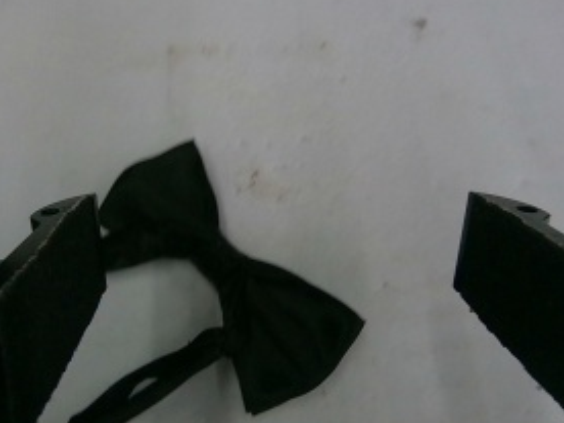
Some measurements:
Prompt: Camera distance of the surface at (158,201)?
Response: About 156 millimetres.

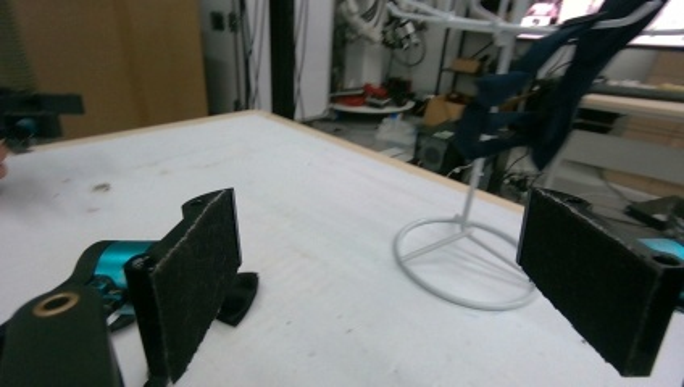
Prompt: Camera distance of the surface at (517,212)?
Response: About 435 millimetres.

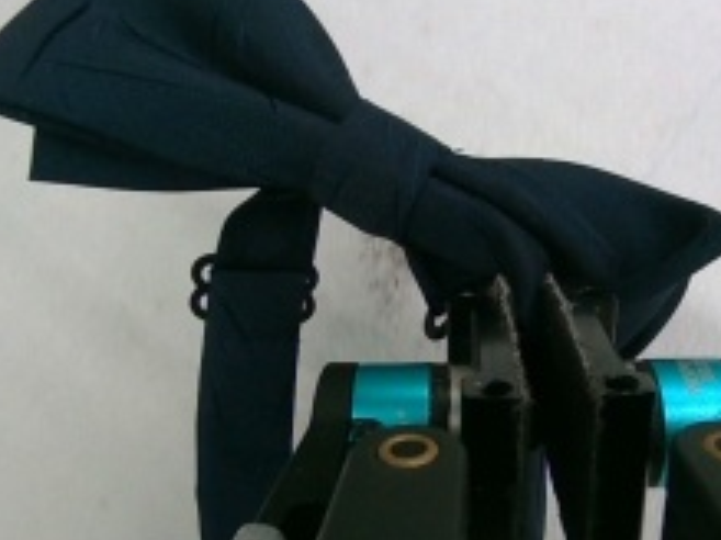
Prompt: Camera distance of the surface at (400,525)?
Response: About 60 millimetres.

